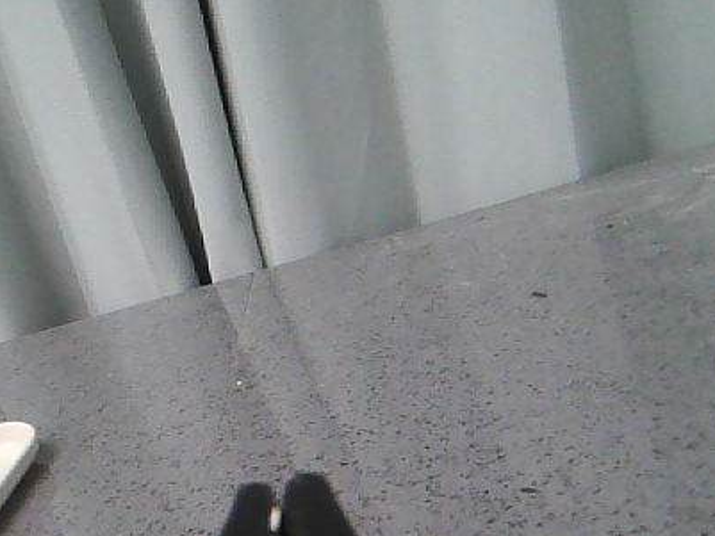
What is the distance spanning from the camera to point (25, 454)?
1.334ft

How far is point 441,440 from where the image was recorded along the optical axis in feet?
1.15

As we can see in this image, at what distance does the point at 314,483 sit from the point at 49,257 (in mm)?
613

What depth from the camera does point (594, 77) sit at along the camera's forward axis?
2.093 ft

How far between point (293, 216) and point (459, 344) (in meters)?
0.24

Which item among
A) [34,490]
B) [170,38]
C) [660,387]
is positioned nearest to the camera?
[660,387]

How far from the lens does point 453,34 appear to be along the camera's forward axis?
0.63 m

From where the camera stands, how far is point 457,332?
1.468ft

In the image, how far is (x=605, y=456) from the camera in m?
0.31

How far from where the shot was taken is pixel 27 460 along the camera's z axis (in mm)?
409

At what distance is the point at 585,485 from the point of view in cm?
29.8

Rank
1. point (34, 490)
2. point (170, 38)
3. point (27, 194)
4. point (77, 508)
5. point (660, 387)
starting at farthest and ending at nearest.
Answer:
point (27, 194) > point (170, 38) > point (34, 490) > point (77, 508) > point (660, 387)

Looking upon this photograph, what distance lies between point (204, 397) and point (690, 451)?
0.24 m

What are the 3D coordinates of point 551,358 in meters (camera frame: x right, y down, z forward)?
(0.084, 0.040, 0.393)

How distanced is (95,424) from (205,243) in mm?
221

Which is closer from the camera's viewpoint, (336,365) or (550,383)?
(550,383)

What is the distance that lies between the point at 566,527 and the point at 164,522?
0.15 meters

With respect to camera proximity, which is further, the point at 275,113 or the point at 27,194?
the point at 27,194

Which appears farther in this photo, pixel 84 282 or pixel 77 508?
pixel 84 282

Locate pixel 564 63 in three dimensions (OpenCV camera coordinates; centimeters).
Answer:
(13.8, -13.8, 61.8)

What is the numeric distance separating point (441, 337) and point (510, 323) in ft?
0.11

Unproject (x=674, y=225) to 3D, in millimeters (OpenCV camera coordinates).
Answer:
(175, -23, 510)

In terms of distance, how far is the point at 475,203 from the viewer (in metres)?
0.68
